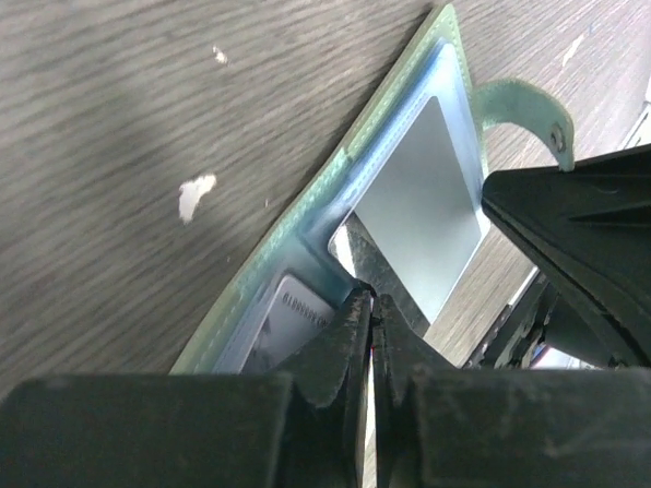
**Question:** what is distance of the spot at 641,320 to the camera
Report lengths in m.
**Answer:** 0.114

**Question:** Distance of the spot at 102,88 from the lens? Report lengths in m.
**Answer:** 0.078

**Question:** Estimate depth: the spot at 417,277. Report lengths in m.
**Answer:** 0.168

